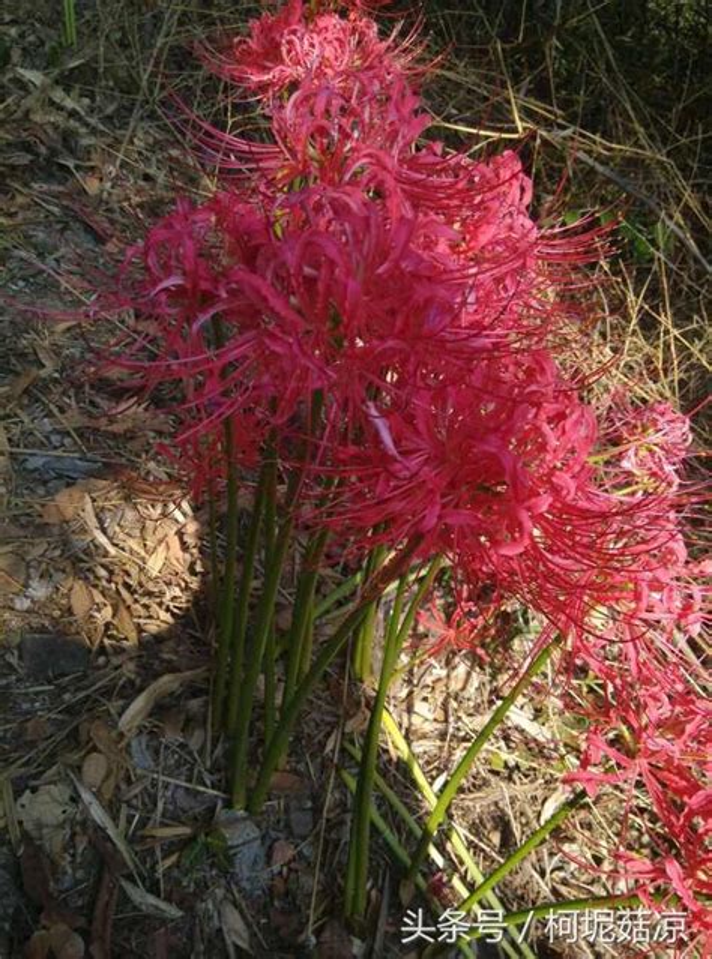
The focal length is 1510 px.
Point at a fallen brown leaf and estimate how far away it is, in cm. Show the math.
Location: (153, 698)
Opposite edges: (119, 727), (206, 670)
Size in the image = √((206 - 119)² + (727 - 670)²) = 104 px
Physical size ≈ 8.0 cm
Depth = focal length · physical size / size in the image = 1510 · 8.0 / 104 = 116.2 cm
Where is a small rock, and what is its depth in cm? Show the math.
Location: (244, 847)
Opposite edges: (229, 809), (259, 884)
Size in the image = √((259 - 229)² + (884 - 809)²) = 81 px
Physical size ≈ 6.1 cm
Depth = focal length · physical size / size in the image = 1510 · 6.1 / 81 = 113.7 cm
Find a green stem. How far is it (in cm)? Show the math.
Location: (373, 737)
Opposite edges: (349, 914), (436, 557)
Size in the image = √((436 - 349)² + (914 - 557)²) = 367 px
Physical size ≈ 26.5 cm
Depth = focal length · physical size / size in the image = 1510 · 26.5 / 367 = 109.0 cm
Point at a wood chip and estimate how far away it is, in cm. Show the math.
Location: (105, 823)
Opposite edges: (68, 770), (138, 872)
Size in the image = √((138 - 68)² + (872 - 770)²) = 124 px
Physical size ≈ 9.0 cm
Depth = focal length · physical size / size in the image = 1510 · 9.0 / 124 = 109.6 cm
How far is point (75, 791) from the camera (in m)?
1.102
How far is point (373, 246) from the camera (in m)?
0.841
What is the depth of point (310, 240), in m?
0.838
